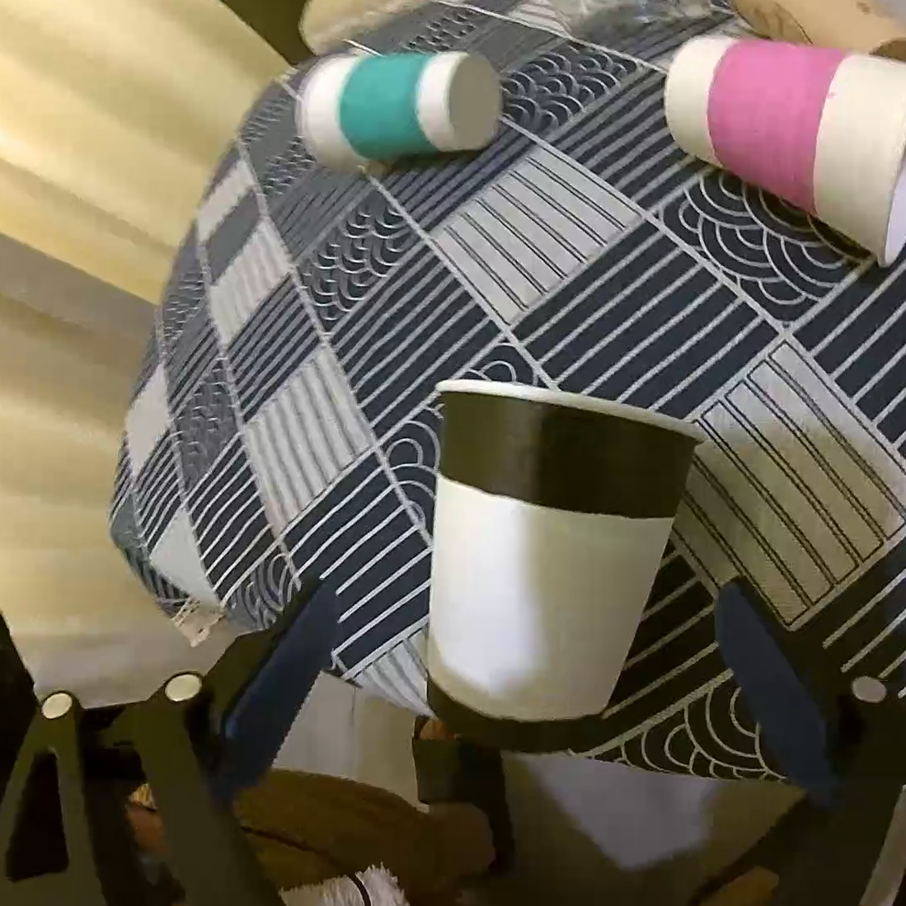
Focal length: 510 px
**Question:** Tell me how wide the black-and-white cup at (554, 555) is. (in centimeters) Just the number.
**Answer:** 5.8

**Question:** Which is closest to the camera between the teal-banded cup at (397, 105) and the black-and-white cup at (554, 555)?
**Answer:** black-and-white cup

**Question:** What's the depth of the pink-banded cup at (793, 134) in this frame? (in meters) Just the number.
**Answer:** 0.116

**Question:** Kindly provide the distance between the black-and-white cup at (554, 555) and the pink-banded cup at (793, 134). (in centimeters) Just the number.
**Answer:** 14.2

